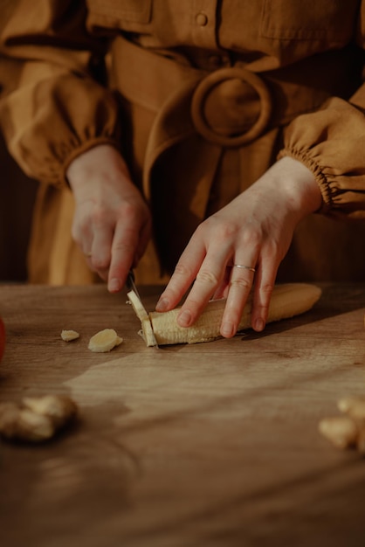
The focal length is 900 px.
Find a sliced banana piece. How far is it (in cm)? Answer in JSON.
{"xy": [104, 341], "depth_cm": 75.4}
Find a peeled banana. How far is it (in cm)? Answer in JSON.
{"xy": [213, 315], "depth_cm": 76.9}
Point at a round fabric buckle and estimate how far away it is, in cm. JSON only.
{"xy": [209, 88], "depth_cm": 89.8}
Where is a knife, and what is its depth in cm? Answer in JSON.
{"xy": [134, 289], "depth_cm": 81.8}
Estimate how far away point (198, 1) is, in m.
0.856
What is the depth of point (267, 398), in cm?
67.0
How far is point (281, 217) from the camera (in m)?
0.798
